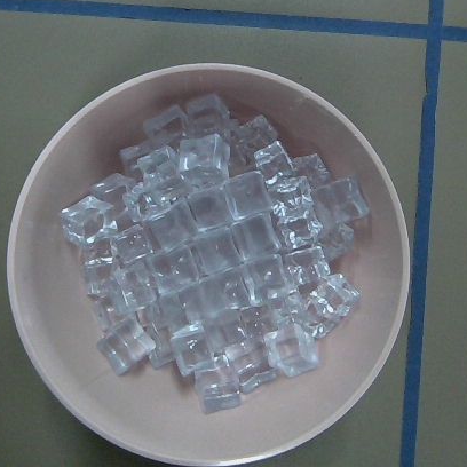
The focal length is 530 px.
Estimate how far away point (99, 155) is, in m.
0.311
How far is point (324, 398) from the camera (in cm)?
28.0
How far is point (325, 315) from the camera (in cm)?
31.3
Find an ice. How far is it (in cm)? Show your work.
Position in the image: (127, 343)
Opposite edges: (107, 360), (143, 329)
Size in pixels = √((143 − 107)² + (360 − 329)²) = 48 px
Actual size ≈ 2.7 cm
Depth = focal length × actual size / size in pixels = 530 × 2.7 / 48 = 29.8 cm
